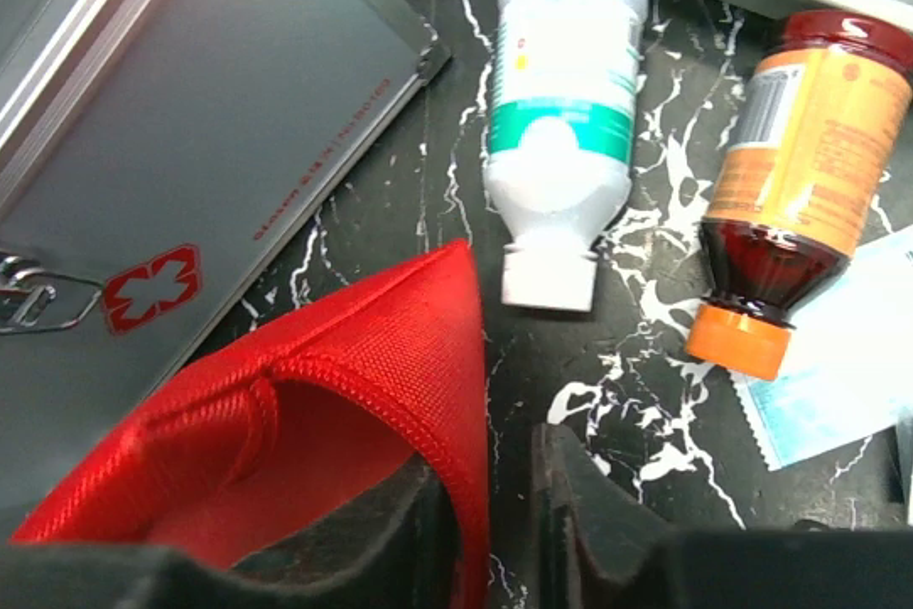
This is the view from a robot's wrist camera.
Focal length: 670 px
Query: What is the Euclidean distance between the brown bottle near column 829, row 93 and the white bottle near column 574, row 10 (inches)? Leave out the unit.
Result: 2.9
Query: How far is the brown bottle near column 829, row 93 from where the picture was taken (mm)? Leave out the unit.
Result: 172
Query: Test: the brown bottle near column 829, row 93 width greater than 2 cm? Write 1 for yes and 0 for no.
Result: 1
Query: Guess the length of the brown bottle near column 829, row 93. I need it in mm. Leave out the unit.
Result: 98
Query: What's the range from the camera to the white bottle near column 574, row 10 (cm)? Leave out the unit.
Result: 18.9
